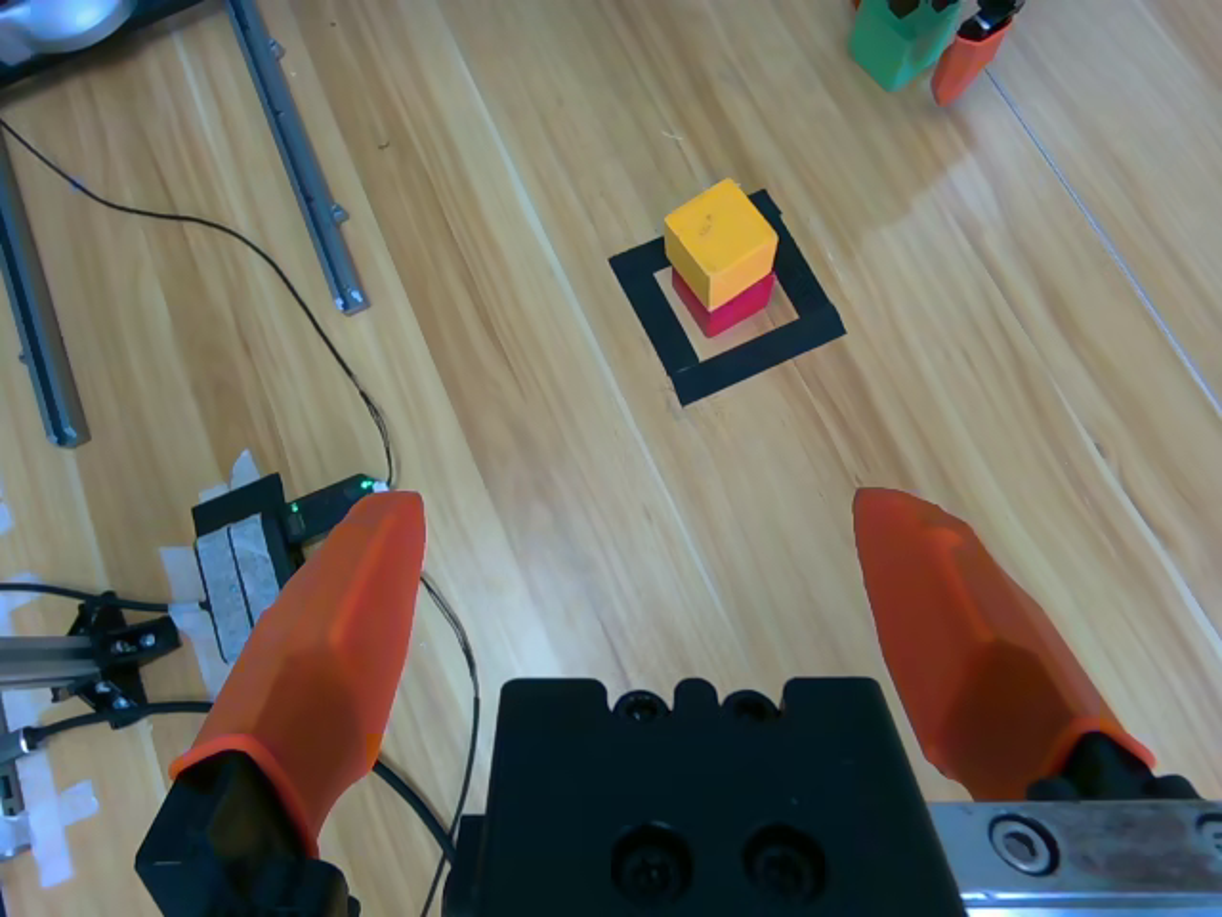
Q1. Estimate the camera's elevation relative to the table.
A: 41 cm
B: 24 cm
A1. A

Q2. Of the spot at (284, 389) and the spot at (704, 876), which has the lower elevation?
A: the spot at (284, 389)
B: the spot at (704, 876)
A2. A

